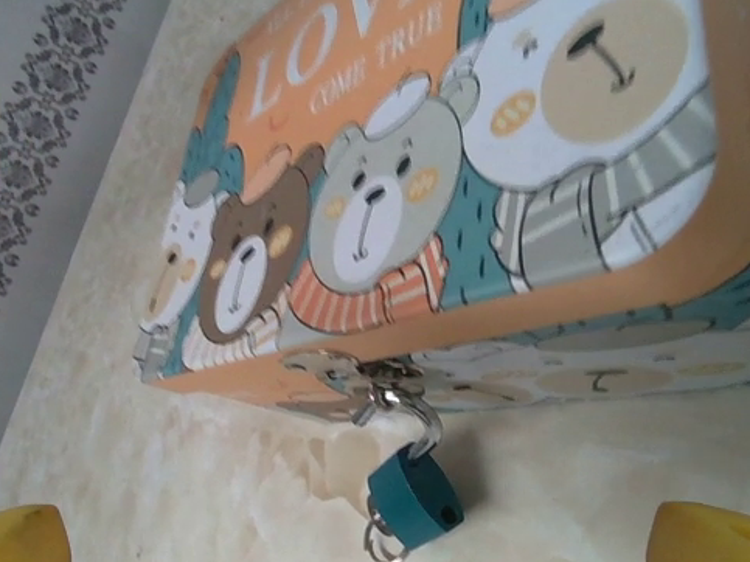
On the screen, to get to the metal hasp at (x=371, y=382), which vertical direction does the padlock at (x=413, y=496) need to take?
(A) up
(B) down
A
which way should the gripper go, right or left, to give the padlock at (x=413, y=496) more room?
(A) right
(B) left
B
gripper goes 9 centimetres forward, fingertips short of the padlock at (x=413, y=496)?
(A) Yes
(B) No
B
